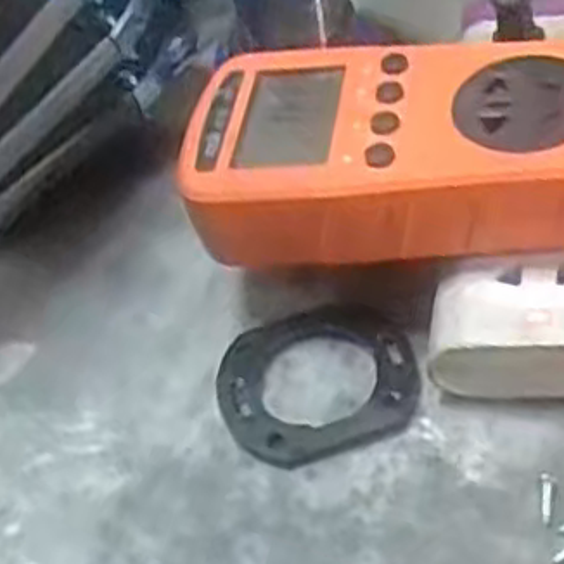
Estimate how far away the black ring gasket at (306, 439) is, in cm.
31.6
